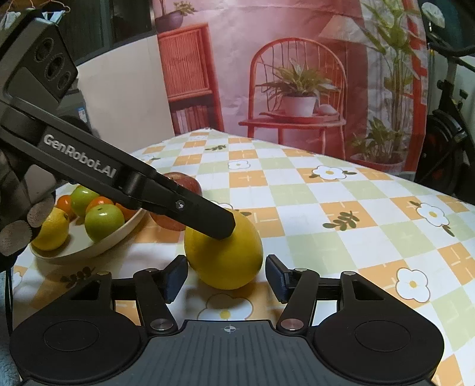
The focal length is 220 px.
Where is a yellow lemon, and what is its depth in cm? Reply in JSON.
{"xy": [228, 263], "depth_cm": 12.5}
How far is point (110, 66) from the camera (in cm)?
94.4
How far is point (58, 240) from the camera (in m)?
0.21
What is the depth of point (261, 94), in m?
0.77
